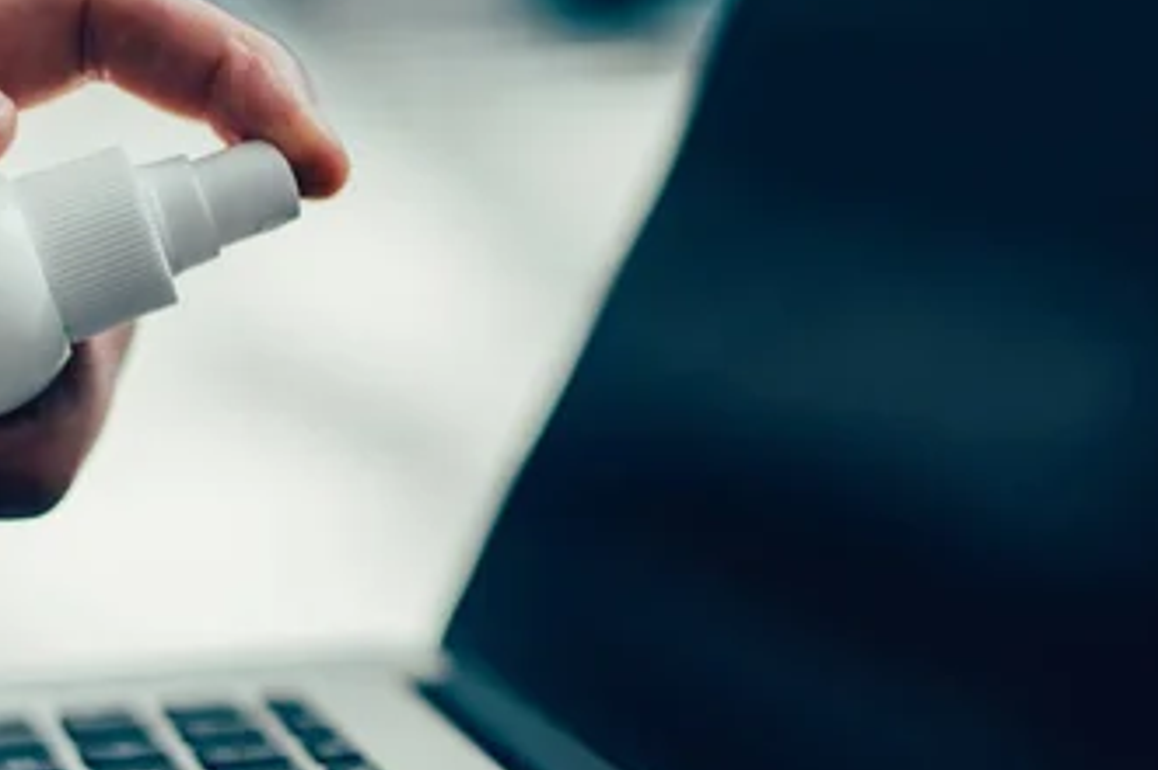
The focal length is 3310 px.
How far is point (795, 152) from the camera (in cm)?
58.5
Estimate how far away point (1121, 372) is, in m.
0.48
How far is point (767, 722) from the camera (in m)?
0.54
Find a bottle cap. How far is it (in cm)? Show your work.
Pixel: (145, 225)
Edge pixels: (43, 260), (292, 176)
Size in the image = √((292 − 43)² + (260 − 176)²) = 263 px
Real size ≈ 4.1 cm
Distance = focal length × real size ÷ size in the image = 3310 × 4.1 ÷ 263 = 51.6 cm
